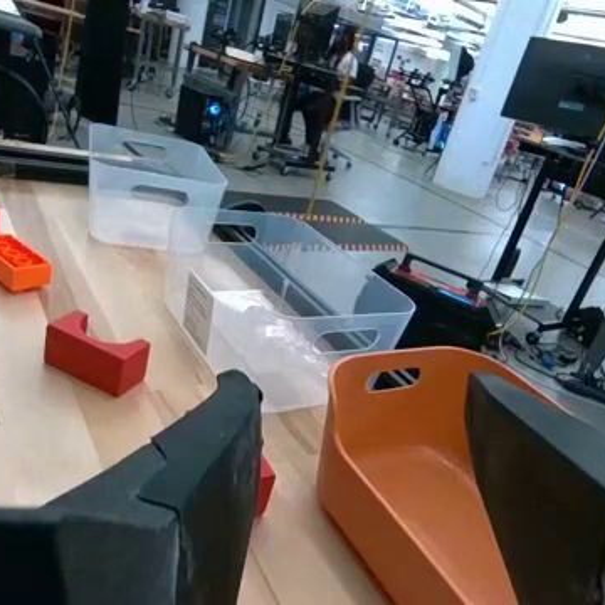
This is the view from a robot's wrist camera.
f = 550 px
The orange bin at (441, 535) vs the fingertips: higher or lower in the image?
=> The orange bin at (441, 535) is lower in the image.
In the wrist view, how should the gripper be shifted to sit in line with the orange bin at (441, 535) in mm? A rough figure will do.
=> 66 mm to the right and 179 mm down, roughly.
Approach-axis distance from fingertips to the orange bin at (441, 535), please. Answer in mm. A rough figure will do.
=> Roughly 154 mm ahead of the tips.
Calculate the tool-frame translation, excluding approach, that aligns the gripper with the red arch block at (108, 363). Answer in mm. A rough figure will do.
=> The sideways and vertical offset from the gripper's axis to the red arch block at (108, 363) is 138 mm to the left and 98 mm down.
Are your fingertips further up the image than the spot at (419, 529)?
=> Yes.
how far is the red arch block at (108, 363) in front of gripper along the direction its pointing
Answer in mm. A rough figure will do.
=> 214 mm from the fingertips.
